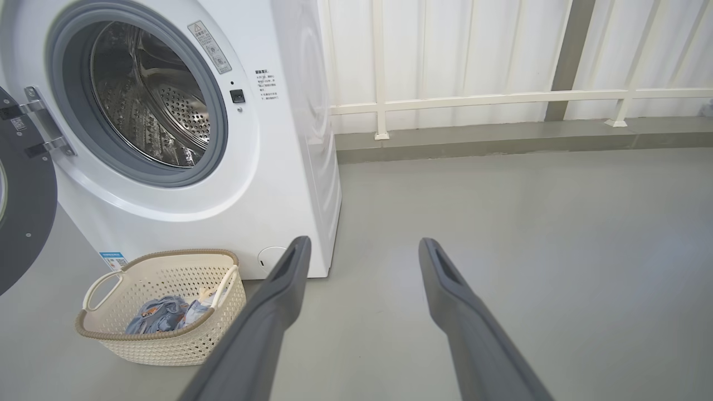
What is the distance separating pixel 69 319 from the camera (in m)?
0.651

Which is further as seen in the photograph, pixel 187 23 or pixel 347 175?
pixel 347 175

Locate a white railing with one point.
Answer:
(501, 101)

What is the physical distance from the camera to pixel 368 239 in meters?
0.805

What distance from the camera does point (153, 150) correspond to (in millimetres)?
587

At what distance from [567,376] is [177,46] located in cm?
83.1

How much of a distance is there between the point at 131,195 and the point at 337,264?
0.491m

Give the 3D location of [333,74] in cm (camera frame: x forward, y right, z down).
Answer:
(118.6, -8.8, -53.7)

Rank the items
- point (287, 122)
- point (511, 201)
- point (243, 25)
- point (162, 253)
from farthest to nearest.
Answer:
point (511, 201) > point (162, 253) > point (287, 122) > point (243, 25)

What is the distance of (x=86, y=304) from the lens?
1.645ft

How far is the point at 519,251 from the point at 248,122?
69.9cm

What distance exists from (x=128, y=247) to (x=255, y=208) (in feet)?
1.175

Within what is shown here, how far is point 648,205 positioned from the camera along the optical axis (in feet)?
2.556

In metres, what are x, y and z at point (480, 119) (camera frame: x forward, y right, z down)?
(1.319, 0.607, -0.383)

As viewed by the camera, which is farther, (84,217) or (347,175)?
(347,175)

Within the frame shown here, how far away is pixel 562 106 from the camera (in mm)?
1234

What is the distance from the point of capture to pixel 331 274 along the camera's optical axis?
2.291 feet

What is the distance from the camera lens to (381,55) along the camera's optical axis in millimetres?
1107
